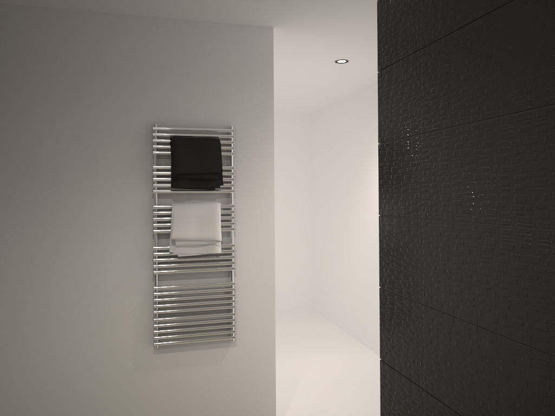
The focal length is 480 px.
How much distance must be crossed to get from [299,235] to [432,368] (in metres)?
4.64

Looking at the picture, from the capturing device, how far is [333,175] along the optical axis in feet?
18.0

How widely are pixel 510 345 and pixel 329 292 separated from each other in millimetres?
4486

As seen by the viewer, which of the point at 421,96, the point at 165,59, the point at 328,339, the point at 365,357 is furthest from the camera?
the point at 328,339

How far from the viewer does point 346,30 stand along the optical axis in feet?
10.0

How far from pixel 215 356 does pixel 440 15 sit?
7.36 ft

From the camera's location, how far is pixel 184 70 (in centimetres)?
284

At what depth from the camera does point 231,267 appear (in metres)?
2.86

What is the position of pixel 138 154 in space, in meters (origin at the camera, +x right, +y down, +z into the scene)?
(-0.80, -0.22, 2.76)

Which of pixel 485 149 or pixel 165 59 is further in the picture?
pixel 165 59

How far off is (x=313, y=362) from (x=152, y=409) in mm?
1850

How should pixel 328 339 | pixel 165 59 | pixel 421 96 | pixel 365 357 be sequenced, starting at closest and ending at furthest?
pixel 421 96 < pixel 165 59 < pixel 365 357 < pixel 328 339

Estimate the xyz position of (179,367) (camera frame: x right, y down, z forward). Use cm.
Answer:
(-57, 103, 281)

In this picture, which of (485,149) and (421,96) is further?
(421,96)

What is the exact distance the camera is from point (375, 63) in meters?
3.83

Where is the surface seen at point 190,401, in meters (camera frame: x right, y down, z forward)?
(-0.51, 1.23, 2.83)

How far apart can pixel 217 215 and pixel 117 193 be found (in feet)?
1.89

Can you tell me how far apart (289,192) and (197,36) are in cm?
346

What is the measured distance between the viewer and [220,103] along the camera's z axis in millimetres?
2890

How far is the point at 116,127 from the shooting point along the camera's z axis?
2.73m

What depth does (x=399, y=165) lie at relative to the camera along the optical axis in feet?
5.65

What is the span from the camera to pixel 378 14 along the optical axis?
1867 millimetres

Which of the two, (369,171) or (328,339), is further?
(328,339)
